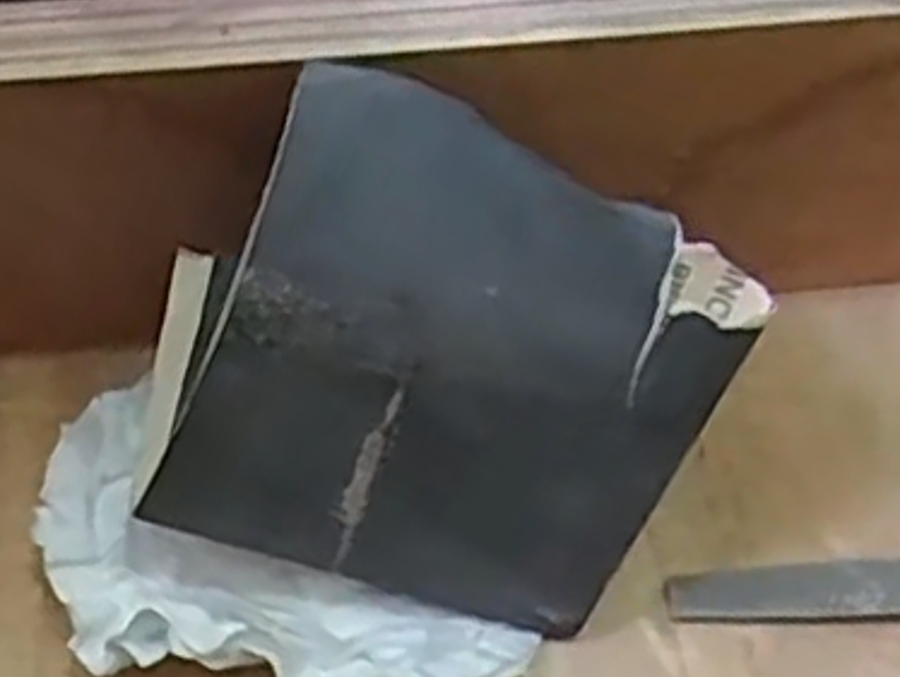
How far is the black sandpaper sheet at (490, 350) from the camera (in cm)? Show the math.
Endpoints: (201, 257), (659, 502)
Actual size ≈ 16.1 cm
Size in pixels = √((659 − 201)² + (502 − 257)²) = 519 px
Focal length ≈ 1390 px
Distance = focal length × actual size ÷ size in pixels = 1390 × 16.1 ÷ 519 = 43.1 cm
